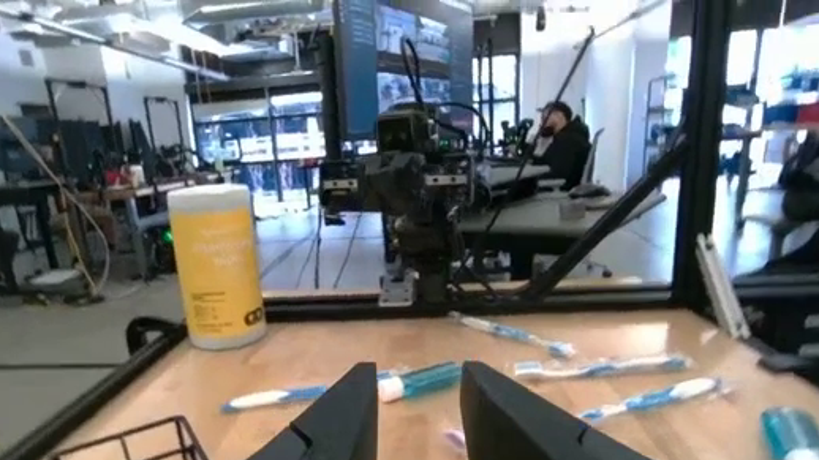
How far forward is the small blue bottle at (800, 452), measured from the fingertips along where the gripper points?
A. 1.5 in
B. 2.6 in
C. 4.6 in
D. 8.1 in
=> D.
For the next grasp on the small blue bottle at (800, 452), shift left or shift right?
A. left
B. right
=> B.
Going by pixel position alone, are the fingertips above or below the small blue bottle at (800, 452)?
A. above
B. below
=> A.
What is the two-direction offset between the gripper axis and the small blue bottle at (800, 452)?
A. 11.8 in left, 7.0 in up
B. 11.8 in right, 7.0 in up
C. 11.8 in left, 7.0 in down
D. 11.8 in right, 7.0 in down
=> D.
